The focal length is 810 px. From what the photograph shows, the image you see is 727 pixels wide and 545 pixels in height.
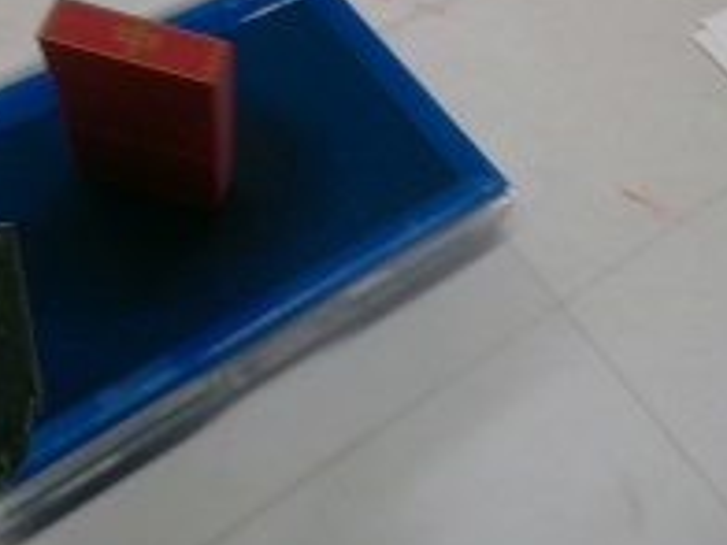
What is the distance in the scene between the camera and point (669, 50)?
24.2 centimetres

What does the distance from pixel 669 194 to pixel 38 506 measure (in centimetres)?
17.2

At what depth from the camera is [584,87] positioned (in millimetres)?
231

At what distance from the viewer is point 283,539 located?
0.532ft

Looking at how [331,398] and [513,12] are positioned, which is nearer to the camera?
[331,398]

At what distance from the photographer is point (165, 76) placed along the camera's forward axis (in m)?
0.150

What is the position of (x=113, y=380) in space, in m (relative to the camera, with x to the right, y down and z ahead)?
(-0.050, 0.021, 0.159)

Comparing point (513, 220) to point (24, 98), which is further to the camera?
point (513, 220)

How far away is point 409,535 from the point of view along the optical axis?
0.544 ft

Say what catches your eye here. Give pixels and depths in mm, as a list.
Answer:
- shallow blue case (328,235): 180 mm
- small red block (142,98): 156 mm

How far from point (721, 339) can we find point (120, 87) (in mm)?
150

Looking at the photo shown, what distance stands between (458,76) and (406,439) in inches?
4.16

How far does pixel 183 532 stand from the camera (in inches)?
6.32

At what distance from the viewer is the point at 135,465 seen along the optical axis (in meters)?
0.166

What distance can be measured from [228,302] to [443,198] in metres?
0.055

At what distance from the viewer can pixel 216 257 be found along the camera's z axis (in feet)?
0.573

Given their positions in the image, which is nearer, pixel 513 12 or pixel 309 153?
pixel 309 153

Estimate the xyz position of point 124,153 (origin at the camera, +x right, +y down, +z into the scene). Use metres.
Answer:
(-0.050, -0.024, 0.170)
